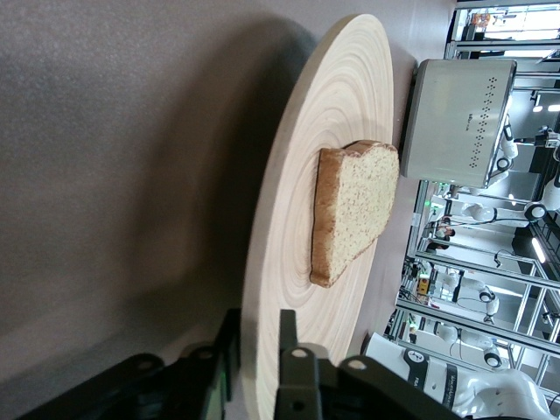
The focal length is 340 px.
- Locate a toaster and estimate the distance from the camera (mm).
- (459, 122), 656 mm
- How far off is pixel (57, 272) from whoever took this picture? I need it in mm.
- 111 mm
